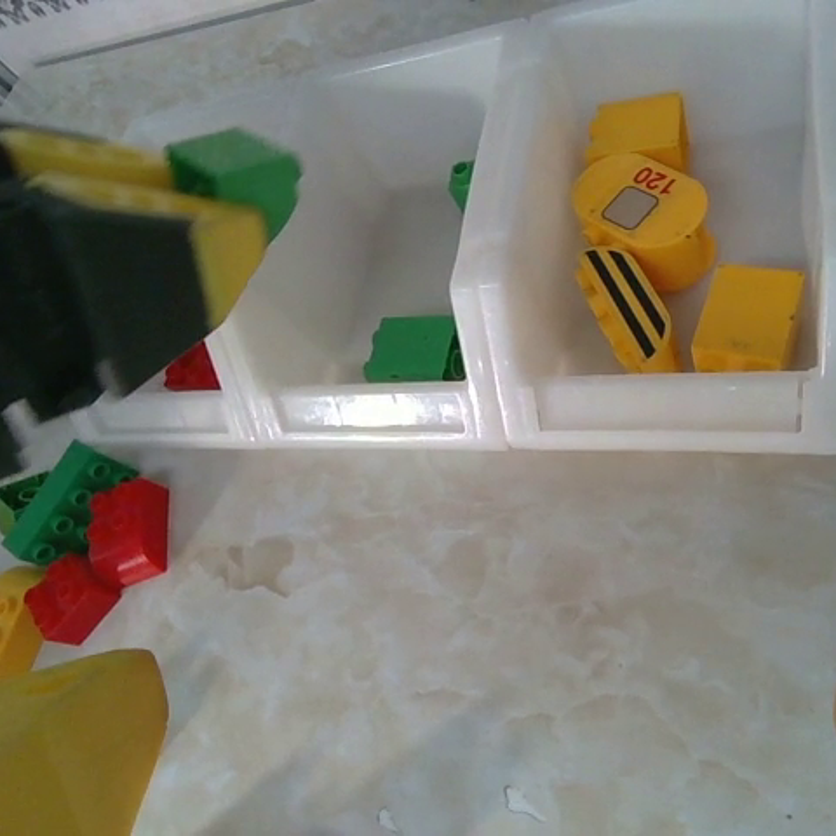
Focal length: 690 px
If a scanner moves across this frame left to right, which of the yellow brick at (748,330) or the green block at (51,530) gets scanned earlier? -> the green block
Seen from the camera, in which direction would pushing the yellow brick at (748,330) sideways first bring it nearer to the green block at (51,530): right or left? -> left
